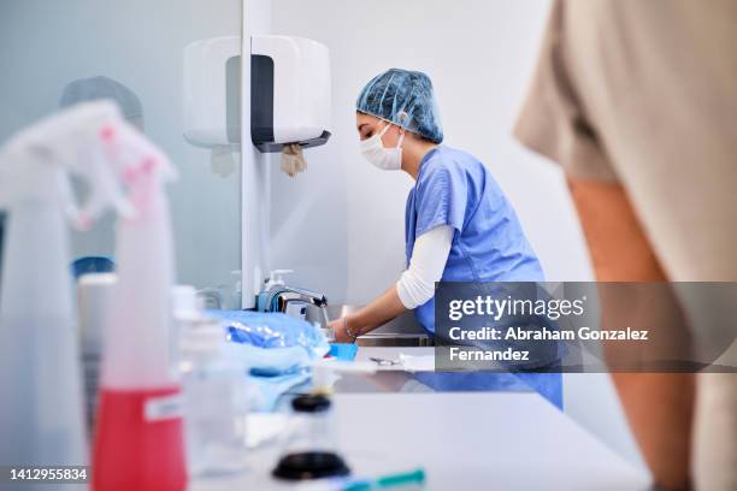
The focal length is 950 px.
Looking at this photo, would you say the blue sterile wrap located at (x=272, y=352) is nearer to the camera than the white undershirt sleeve located at (x=425, y=266)? Write 1 for yes and 0 for no.

1

Looking at this photo, would you say the surface at (x=693, y=136) is nearer to the camera than the blue surgical cap located at (x=404, y=102)? Write 1 for yes and 0 for no.

1

Looking at this photo, would you say the surface at (x=69, y=1) is nearer to the camera than the surface at (x=57, y=389)? Write 1 for yes and 0 for no.

0

the depth at the surface at (x=690, y=110)?

1.21 m.

If I drew a straight line from the white undershirt sleeve located at (x=425, y=266) to the surface at (x=69, y=1), how long would it be?

1.19 m.

